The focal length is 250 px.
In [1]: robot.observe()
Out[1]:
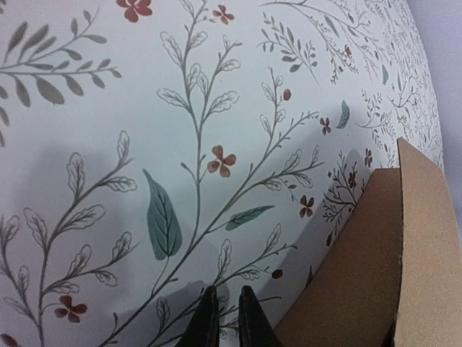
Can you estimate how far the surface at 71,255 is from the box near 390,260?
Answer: 0.149 m.
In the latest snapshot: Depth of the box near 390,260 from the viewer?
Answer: 0.108 m.
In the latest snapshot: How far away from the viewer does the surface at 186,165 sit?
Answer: 0.097 m.
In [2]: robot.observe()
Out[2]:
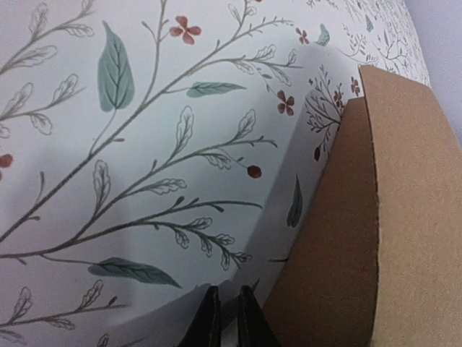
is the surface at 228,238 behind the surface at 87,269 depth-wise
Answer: Yes.
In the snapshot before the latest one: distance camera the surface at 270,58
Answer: 0.126 m.
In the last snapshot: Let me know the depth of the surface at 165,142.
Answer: 0.087 m.
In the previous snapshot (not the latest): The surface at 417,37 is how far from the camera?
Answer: 0.424 m.
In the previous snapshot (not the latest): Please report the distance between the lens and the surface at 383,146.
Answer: 0.208 m.
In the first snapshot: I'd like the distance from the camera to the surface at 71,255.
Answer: 0.071 m.
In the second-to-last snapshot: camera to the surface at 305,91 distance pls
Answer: 0.141 m.
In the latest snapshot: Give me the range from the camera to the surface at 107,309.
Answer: 0.071 m.
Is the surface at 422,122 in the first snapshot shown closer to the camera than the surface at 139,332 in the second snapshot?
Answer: No.
